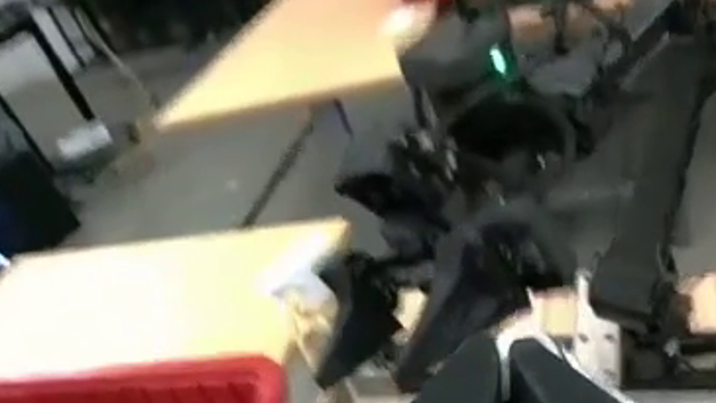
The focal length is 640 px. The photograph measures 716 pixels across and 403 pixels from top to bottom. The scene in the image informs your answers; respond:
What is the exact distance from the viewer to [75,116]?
4.17 m

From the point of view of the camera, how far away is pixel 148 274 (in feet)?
3.73

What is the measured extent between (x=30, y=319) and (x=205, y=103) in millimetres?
829

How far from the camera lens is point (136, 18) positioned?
15.053ft

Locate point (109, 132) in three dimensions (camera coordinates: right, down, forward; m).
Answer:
(-1.406, -0.384, 3.912)

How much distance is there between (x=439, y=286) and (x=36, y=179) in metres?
3.02

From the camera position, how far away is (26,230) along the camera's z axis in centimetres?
294.2

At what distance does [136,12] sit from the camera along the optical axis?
14.970 feet

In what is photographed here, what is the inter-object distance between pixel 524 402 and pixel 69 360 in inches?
41.07

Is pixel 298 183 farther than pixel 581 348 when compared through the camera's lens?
Yes

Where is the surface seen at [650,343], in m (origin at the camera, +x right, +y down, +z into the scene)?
(0.319, 0.154, 0.651)

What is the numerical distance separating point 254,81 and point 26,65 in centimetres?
300.0

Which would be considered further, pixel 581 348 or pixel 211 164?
pixel 211 164

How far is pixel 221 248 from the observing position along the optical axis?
113.0 cm

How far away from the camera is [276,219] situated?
2.62 metres

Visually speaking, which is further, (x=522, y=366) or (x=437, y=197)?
(x=437, y=197)

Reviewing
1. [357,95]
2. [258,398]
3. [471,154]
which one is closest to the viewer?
[471,154]

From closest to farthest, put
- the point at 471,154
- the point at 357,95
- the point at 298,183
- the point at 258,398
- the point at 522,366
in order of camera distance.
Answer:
the point at 522,366 < the point at 471,154 < the point at 258,398 < the point at 357,95 < the point at 298,183

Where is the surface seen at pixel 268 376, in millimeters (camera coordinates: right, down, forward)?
(-73, 147, 536)

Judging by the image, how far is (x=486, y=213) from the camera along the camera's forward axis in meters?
0.36

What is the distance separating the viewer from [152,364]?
607 millimetres

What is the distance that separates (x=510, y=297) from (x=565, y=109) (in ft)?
0.42

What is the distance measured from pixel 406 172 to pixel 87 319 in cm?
84.4
